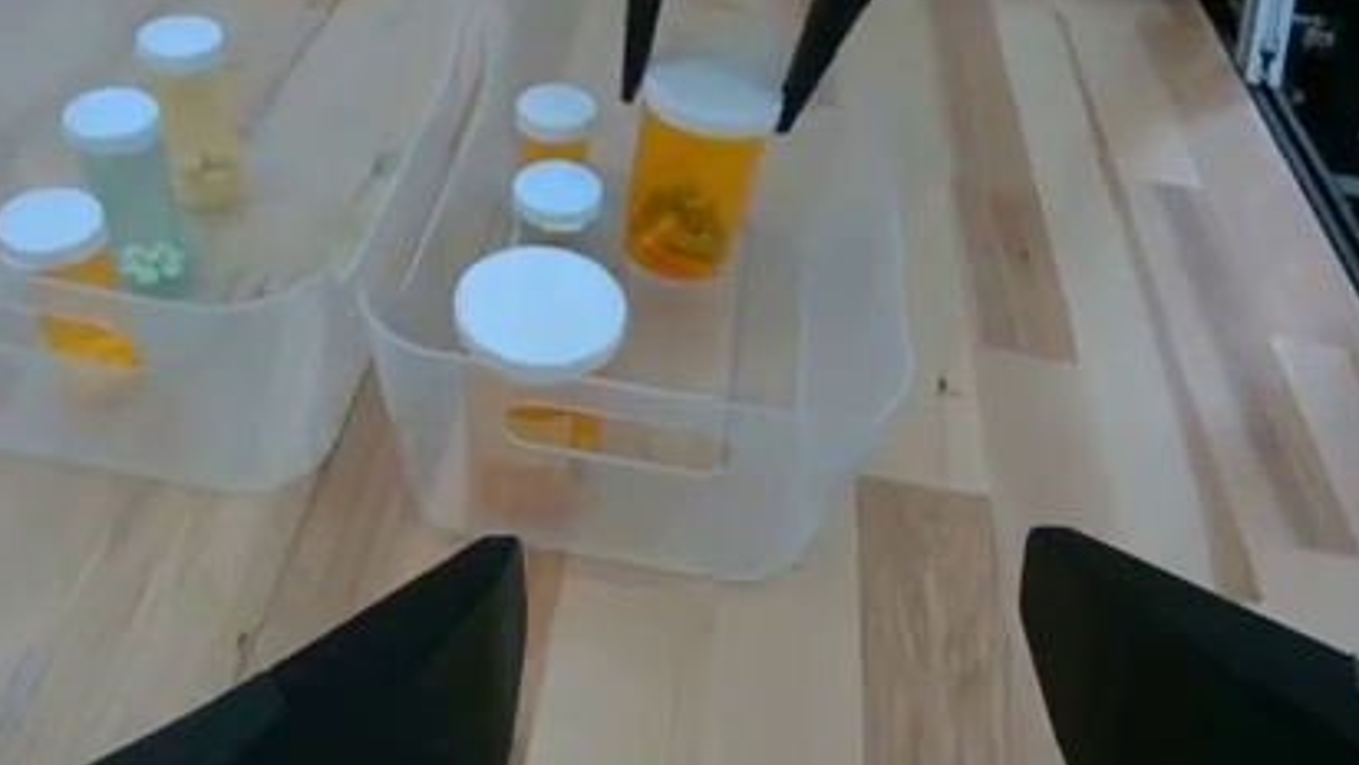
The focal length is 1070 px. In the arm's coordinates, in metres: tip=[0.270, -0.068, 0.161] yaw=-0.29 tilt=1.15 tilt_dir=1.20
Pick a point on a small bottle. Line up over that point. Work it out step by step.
Small bottle: pixel (179, 37)
Spot straight below the gripper: below the picture
Error right in the picture ≈ -0.155 m
Error up in the picture ≈ 0.265 m
Picture right, in the arm's axes = (cos(yaw), sin(yaw)) = (cos(-0.29), sin(-0.29)) = (0.958, -0.286)
Picture up, in the arm's axes = (-sin(yaw), cos(yaw)) = (0.286, 0.958)
Move = error right × picture right + error up × picture up = -0.155 × (0.958, -0.286) + 0.265 × (0.286, 0.958) = (-0.073, 0.298) m
New position = tip + move = (0.270, -0.068) + (-0.073, 0.298) = (0.197, 0.230) m
Distance to move = √((-0.073)² + 0.298²) = 0.307 m
Lined up to begin with (within 0.02 m)? 0.307 ≥ 0.02, so no
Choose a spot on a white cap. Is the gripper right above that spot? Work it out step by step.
White cap: pixel (539, 298)
Spot straight below the gripper: below the picture
Error right in the picture ≈ -0.028 m
Error up in the picture ≈ 0.153 m
Picture right, in the arm's axes = (cos(yaw), sin(yaw)) = (cos(-0.29), sin(-0.29)) = (0.958, -0.286)
Picture up, in the arm's axes = (-sin(yaw), cos(yaw)) = (0.286, 0.958)
Move = error right × picture right + error up × picture up = -0.028 × (0.958, -0.286) + 0.153 × (0.286, 0.958) = (0.017, 0.155) m
New position = tip + move = (0.270, -0.068) + (0.017, 0.155) = (0.287, 0.087) m
Distance to move = √(0.017² + 0.155²) = 0.156 m
Lined up (within 0.02 m)? 0.156 ≥ 0.02, so no
